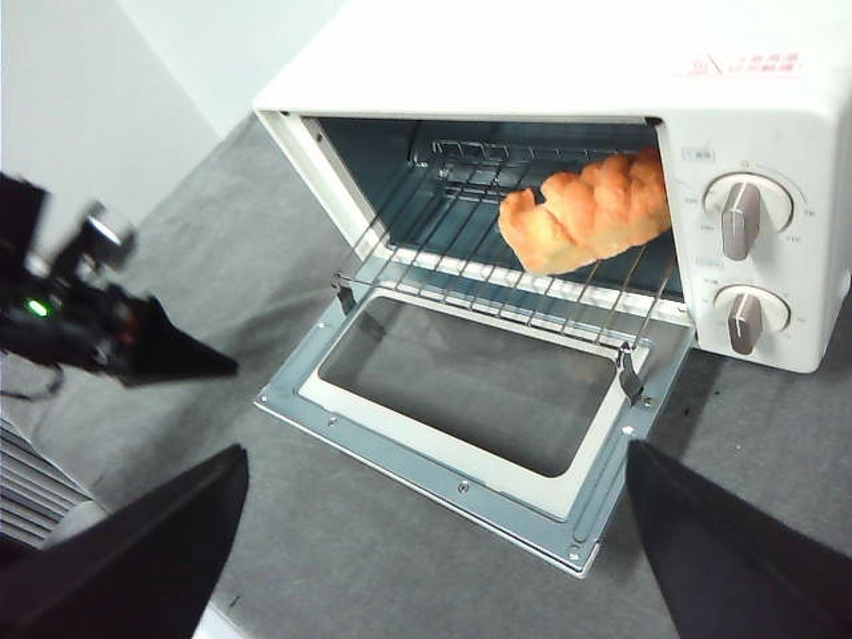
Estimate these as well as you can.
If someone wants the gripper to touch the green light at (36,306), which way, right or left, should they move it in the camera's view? Left.
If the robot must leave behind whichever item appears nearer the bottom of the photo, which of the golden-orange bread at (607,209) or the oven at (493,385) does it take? The golden-orange bread.
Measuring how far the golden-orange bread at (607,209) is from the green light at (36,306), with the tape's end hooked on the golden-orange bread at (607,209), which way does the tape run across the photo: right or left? Left.
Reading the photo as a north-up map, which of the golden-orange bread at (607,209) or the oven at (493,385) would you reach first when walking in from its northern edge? The golden-orange bread.
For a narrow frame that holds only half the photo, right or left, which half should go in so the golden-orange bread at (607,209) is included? Right.
